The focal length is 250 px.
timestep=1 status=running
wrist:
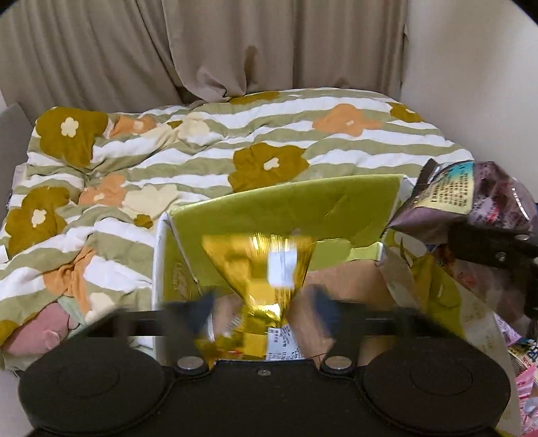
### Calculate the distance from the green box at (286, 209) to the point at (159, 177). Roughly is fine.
~583mm

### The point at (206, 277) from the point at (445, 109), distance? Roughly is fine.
~1299mm

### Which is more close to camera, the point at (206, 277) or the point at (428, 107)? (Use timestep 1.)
the point at (206, 277)

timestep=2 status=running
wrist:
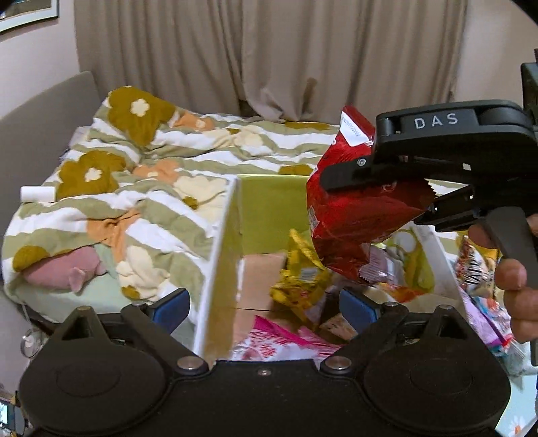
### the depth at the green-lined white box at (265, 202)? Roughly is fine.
~325mm

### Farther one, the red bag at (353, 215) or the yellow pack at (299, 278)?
the yellow pack

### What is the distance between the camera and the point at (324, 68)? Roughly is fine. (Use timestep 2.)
~1000mm

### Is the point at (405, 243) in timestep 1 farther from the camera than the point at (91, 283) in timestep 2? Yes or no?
no

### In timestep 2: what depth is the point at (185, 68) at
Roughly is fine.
~1037mm

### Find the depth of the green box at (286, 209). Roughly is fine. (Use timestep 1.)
~235mm

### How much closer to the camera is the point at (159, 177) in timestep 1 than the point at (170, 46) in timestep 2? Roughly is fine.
237mm

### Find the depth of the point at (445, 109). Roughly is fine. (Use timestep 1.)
~871mm

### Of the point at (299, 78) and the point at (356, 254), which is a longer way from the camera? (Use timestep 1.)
the point at (299, 78)

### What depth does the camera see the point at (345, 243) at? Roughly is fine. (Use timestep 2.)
~157mm

